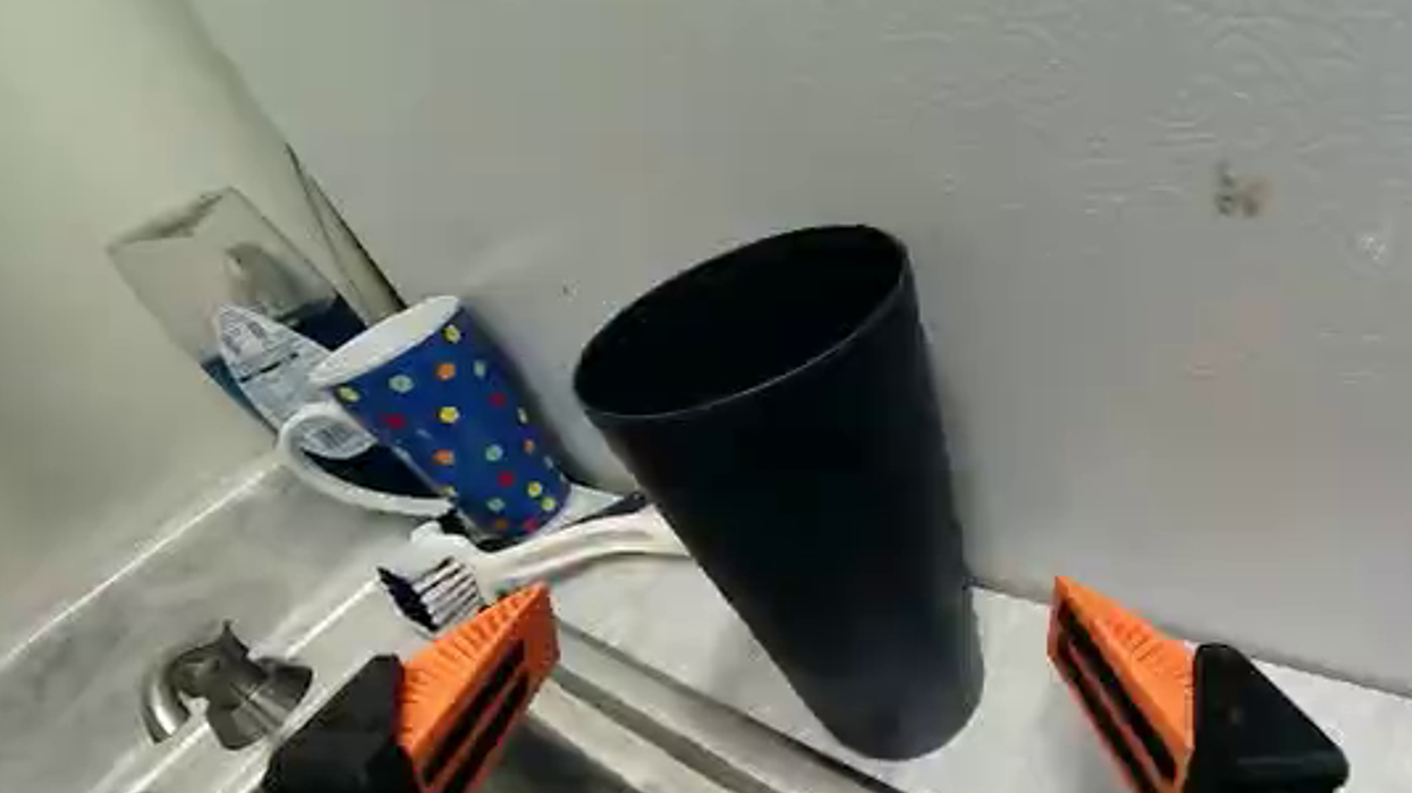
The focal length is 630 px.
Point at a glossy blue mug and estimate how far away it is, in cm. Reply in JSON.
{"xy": [421, 381], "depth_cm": 33.9}
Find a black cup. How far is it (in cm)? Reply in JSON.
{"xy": [762, 395], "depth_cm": 12.1}
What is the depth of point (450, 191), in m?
0.308
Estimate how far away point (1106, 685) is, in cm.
14.8
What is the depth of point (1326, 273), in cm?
14.1
